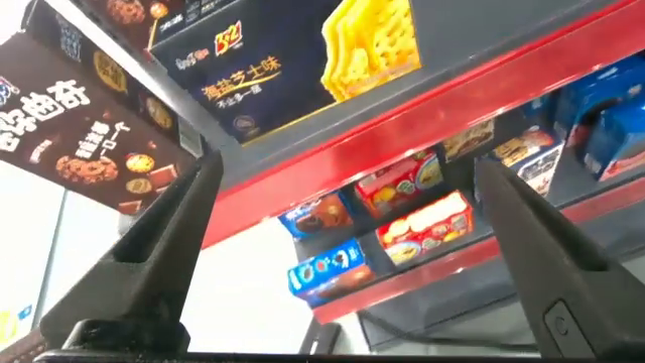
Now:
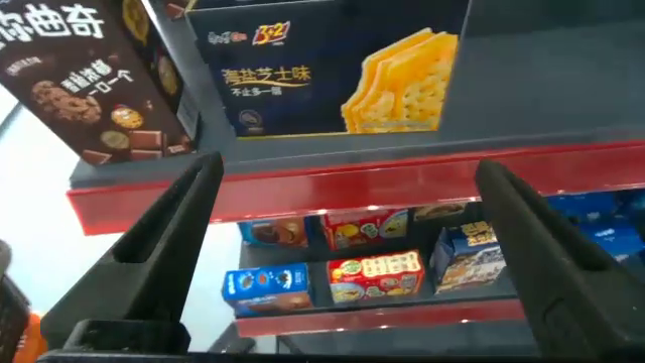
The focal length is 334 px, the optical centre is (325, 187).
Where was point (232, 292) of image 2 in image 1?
[298, 287]
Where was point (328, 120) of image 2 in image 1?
[314, 97]
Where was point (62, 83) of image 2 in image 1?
[76, 153]
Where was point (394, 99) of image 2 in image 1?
[367, 53]
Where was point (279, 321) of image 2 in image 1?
[352, 298]
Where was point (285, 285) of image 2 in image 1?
[343, 265]
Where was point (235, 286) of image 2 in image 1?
[299, 281]
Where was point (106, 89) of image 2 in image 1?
[112, 145]
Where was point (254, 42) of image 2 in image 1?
[217, 53]
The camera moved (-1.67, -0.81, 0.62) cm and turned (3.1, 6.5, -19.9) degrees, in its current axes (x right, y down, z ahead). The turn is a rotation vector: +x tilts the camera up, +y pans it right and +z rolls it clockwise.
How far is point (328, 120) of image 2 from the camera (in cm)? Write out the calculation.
Match in image 1: (314, 97)
Lens distortion: small
Corrected for the turn = (314, 97) rotated by (-3.1, -6.5, 19.9) degrees = (305, 111)
Disparity in x = 305 − 328 = -23 px
Pixels from centre = 305 − 325 = -20 px
Depth = (focal length × move right − pixels from centre × move ahead) ÷ disparity = (334 × (-1.67) − (-20) × 0.62) ÷ (-23) = (-557.78 − (-12.4)) ÷ (-23) = -545.38 ÷ (-23) = 23.7 cm
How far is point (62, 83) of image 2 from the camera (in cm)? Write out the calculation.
Match in image 1: (76, 153)
Lens distortion: small
Corrected for the turn = (76, 153) rotated by (-3.1, -6.5, 19.9) degrees = (42, 72)
Disparity in x = 42 − 62 = -20 px
Pixels from centre = 42 − 325 = -283 px
Depth = (focal length × move right − pixels from centre × move ahead) ÷ disparity = (334 × (-1.67) − (-283) × 0.62) ÷ (-20) = (-557.78 − (-175.46)) ÷ (-20) = -382.32 ÷ (-20) = 19.1 cm
